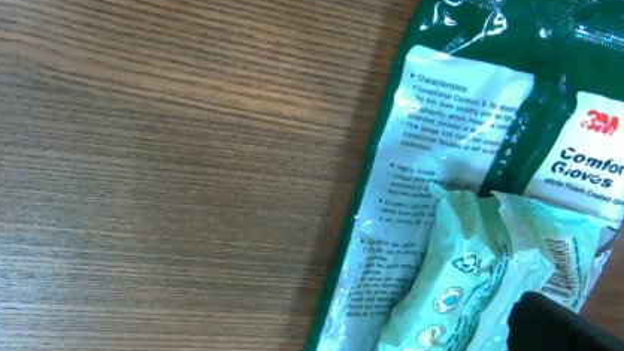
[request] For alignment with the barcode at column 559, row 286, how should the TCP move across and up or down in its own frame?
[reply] The in-plane displacement from the gripper axis to the barcode at column 559, row 286 amounts to 0.116 meters to the right and 0.055 meters down.
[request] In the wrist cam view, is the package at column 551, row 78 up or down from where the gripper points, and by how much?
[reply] The vertical component of the package at column 551, row 78's offset from the gripper axis, in the wrist image, is 0.016 meters up.
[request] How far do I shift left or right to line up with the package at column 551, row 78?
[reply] Compared with the fingertips, the package at column 551, row 78 sits off to the side by 0.114 meters to the right.
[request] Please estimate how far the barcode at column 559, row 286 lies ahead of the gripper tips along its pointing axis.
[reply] The fingertips would come level with the barcode at column 559, row 286 after a forward move of 0.072 meters.
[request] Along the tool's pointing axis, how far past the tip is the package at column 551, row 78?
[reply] The gripper's remaining advance to be level with the package at column 551, row 78 is 0.108 meters.
